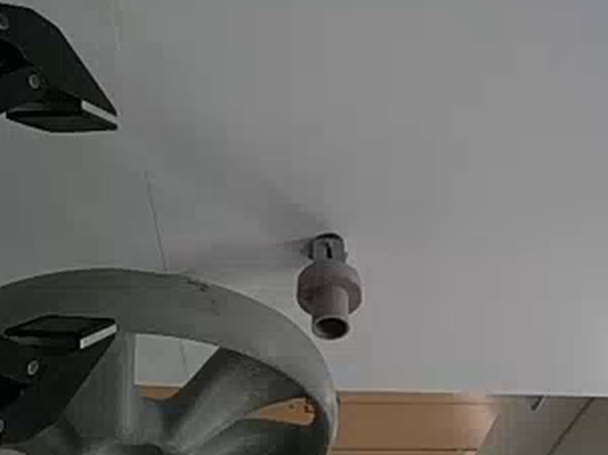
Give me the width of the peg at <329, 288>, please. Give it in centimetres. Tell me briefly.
Edge to edge, the peg at <329, 288> spans 6.6 centimetres.
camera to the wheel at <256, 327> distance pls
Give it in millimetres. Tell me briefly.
The camera sees the wheel at <256, 327> at a depth of 246 millimetres.
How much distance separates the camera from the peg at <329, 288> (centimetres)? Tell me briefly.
In this image, the depth of the peg at <329, 288> is roughly 43.6 centimetres.
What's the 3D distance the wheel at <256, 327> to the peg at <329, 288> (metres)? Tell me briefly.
The distance from the wheel at <256, 327> to the peg at <329, 288> is 0.198 metres.
